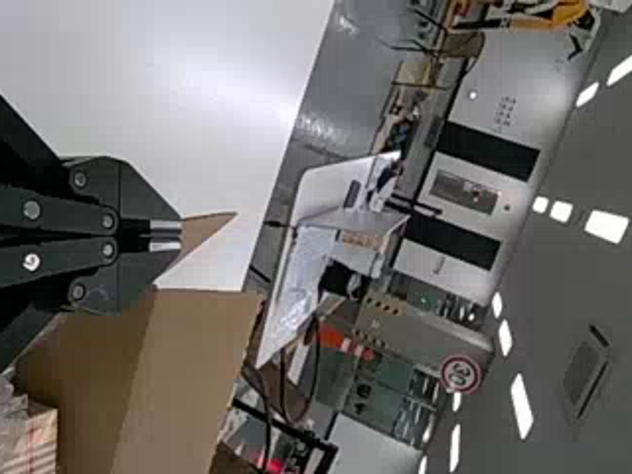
From the lens, the point at (301, 348) is about four hundred ninety-six centimetres away.
The camera is separated from the point at (129, 103) by thirty-five centimetres.
Out of the point at (342, 388) and the point at (528, 384), closest to the camera is the point at (528, 384).
From the viewpoint of this photo, the point at (567, 417) is three hundred seventy-one centimetres away.
The point at (484, 267) lies at roughly nine hundred sixty-two centimetres from the camera.
The point at (334, 143) lies at roughly three hundred forty-seven centimetres from the camera.
The actual distance between the point at (342, 388) and the point at (528, 384) is close to five hundred seventy-eight centimetres.
